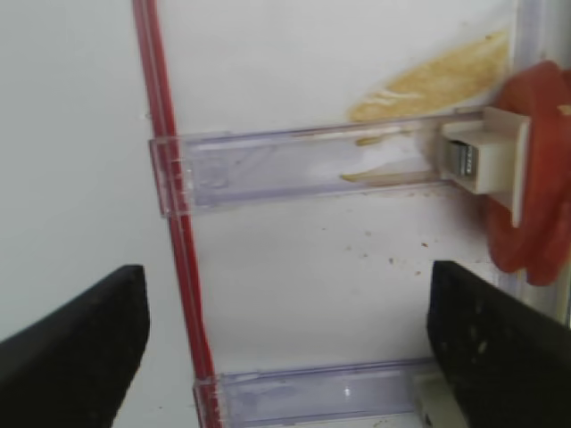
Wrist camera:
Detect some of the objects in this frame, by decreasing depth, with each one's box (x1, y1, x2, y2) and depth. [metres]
white plastic block: [414, 374, 468, 428]; 0.222 m
red strip: [133, 0, 214, 379]; 0.193 m
clear plastic strip: [513, 0, 550, 73]; 0.192 m
red plastic object: [486, 62, 571, 286]; 0.171 m
white plastic block: [438, 107, 531, 227]; 0.166 m

